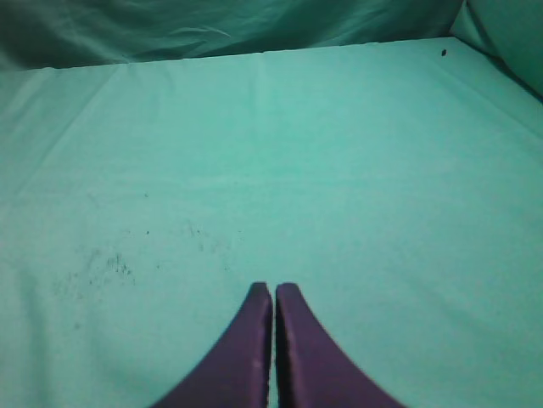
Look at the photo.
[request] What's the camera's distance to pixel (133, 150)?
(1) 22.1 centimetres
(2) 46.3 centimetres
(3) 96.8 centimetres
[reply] (2)
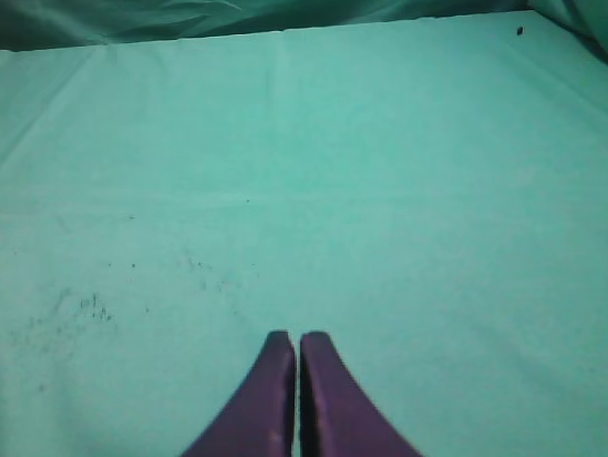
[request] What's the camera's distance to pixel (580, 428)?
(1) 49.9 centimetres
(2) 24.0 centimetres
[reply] (2)
